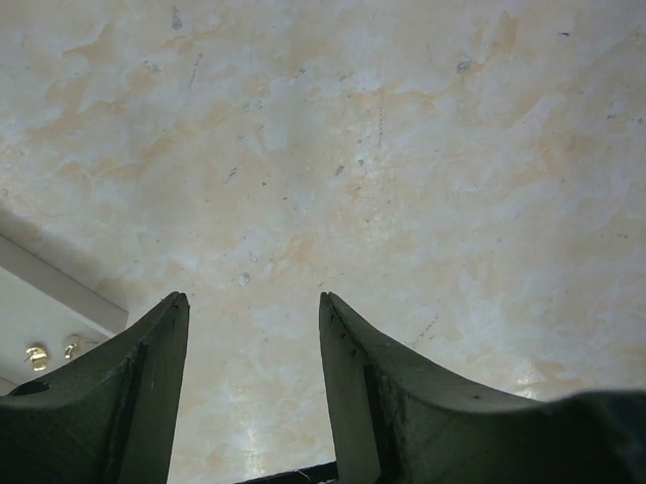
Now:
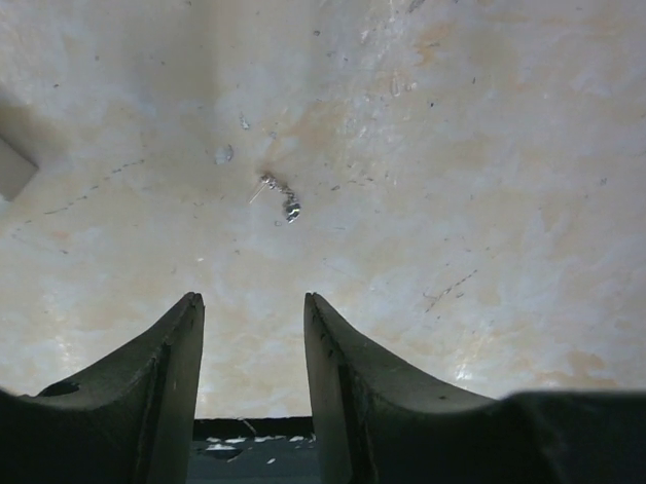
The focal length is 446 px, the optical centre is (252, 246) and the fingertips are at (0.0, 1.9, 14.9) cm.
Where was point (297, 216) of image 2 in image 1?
[300, 307]
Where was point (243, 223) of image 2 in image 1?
[265, 319]
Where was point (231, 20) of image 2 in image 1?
[234, 203]
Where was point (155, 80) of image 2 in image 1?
[194, 246]
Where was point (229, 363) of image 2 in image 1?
[277, 424]
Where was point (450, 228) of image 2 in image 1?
[406, 293]
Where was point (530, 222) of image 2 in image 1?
[460, 276]
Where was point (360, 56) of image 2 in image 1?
[314, 204]
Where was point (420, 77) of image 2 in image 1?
[354, 207]
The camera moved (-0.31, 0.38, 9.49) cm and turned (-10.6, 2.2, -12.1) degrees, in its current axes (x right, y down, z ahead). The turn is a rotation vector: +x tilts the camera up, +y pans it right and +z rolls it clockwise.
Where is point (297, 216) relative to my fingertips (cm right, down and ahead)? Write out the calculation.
Match in image 1: (300, 307)
Lens distortion: small
Corrected for the turn = (300, 307) rotated by (10.6, -2.2, 12.1) degrees = (277, 231)
Shift in x = 277 - 297 = -20 px
Pixels from centre = 277 - 252 = 25 px
Depth = (focal length * move right - pixels from centre * move ahead) / shift = (446 * (-0.31) - 25 * 9.49) / (-20) = (-138.26 - 237.25) / (-20) = -375.51 / (-20) = 18.8 cm
Right of the camera = (x - centre x) * depth / focal length = (297 - 252) * 18.8 / 446 = 1.9 cm
Down from the camera = (y - centre y) * depth / focal length = (216 - 246) * 18.8 / 446 = -1.3 cm
Offset = (right, down, depth) - fingertips = (1.9, -1.3, 18.8) - (0.0, 1.9, 14.9) = (1.9, -3.2, 3.9) cm
If I closed now, would that point be between the fingertips? no
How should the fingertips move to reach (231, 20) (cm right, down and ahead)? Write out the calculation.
Match in image 1: (234, 203)
Lens distortion: small
Corrected for the turn = (234, 203) rotated by (10.6, -2.2, 12.1) degrees = (235, 113)
Shift in y = 113 - 20 = 93 px
Pixels from centre = 113 - 246 = -133 px
Depth = (focal length * move down - pixels from centre * move ahead) / shift = (446 * 0.38 - (-133) * 9.49) / 93 = (169.48 - (-1262.17)) / 93 = 1431.65 / 93 = 15.4 cm
Right of the camera = (x - centre x) * depth / focal length = (231 - 252) * 15.4 / 446 = -0.7 cm
Down from the camera = (y - centre y) * depth / focal length = (20 - 246) * 15.4 / 446 = -7.8 cm
Offset = (right, down, depth) - fingertips = (-0.7, -7.8, 15.4) - (0.0, 1.9, 14.9) = (-0.7, -9.7, 0.5) cm
If I closed now, would that point be between the fingertips? no
